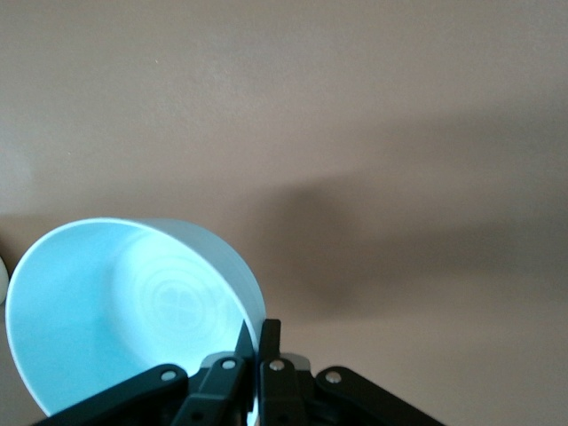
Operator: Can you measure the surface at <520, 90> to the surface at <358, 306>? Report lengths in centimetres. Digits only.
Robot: 19.3
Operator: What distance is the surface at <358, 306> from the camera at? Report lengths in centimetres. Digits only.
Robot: 28.8
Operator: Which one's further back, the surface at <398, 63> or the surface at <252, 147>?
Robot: surface at <252, 147>
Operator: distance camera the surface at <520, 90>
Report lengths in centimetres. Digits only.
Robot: 21.6
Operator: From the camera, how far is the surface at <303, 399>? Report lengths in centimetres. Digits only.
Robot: 10.4
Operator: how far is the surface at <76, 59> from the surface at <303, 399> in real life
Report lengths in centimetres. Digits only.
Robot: 30.6
